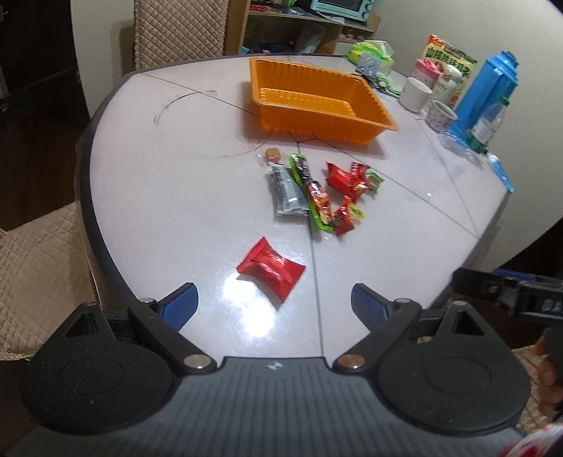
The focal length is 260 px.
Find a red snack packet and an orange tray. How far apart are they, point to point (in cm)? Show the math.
Red snack packet: pixel (263, 264), depth ~ 27.5 cm
Orange tray: pixel (298, 97), depth ~ 54.0 cm
Gap in the image plane ~ 33.0 cm
Depth gap = 54.0 - 27.5 = 26.5 cm
Straight-line distance = sqrt(gap in the image plane**2 + depth gap**2) = sqrt(33.0**2 + 26.5**2) = 42.3 cm
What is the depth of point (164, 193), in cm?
33.3
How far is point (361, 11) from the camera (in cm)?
113.7
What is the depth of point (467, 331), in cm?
6.9
